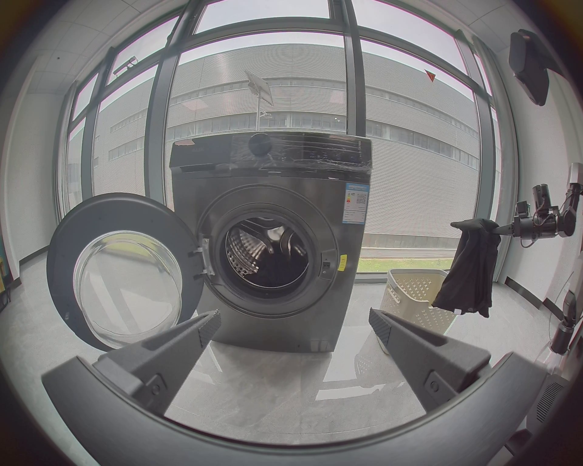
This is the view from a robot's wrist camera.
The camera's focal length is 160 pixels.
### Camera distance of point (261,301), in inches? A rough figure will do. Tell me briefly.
The range from the camera to point (261,301) is 21 in.

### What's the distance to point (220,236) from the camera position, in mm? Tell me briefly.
In camera coordinates, point (220,236) has a depth of 460 mm.

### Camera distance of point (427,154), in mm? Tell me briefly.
Looking through the camera, point (427,154) is about 874 mm away.

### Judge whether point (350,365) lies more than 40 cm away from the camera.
Yes.

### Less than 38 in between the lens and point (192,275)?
Yes.

